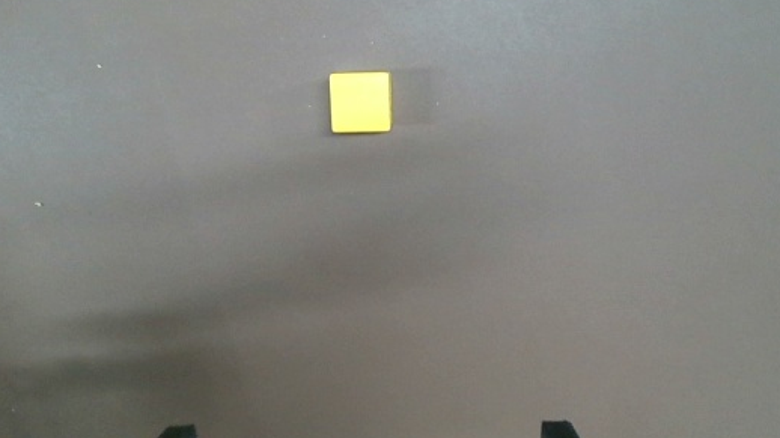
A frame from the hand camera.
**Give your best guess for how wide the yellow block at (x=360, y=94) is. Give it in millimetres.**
Probably around 52 mm.

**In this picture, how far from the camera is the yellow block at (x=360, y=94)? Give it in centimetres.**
It's about 50 cm away.

